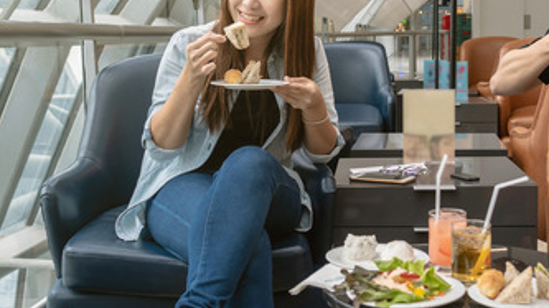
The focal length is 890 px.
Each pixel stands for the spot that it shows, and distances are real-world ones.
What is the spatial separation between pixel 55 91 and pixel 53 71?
0.08 meters

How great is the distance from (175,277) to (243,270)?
9.3 inches

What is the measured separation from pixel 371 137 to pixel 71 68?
3.75 ft

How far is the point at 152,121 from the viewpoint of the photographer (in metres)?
2.29

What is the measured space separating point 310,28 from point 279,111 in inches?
9.4

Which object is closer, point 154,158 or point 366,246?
point 366,246

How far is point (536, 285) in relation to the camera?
1.53m

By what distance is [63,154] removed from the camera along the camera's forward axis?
3.41m

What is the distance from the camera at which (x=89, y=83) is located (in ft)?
11.1

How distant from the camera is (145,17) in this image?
4.61 metres

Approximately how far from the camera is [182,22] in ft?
17.7

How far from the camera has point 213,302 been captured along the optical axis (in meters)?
1.87

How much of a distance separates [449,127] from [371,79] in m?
2.46

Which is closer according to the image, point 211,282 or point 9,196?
point 211,282

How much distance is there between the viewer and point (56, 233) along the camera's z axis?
2.26 meters

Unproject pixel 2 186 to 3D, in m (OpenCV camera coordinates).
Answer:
(-0.95, 0.11, 3.11)

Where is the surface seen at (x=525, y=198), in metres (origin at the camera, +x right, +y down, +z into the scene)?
(0.63, 0.11, 2.22)

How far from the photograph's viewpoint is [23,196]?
10.7 feet

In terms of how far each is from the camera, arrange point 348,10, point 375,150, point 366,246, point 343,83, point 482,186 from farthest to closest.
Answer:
point 348,10, point 343,83, point 375,150, point 482,186, point 366,246

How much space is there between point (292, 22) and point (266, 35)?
102 mm

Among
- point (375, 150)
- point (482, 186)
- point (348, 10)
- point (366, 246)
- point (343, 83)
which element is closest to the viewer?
point (366, 246)

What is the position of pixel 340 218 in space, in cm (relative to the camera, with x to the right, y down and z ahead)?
(17, 17, 231)

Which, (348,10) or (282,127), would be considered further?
(348,10)
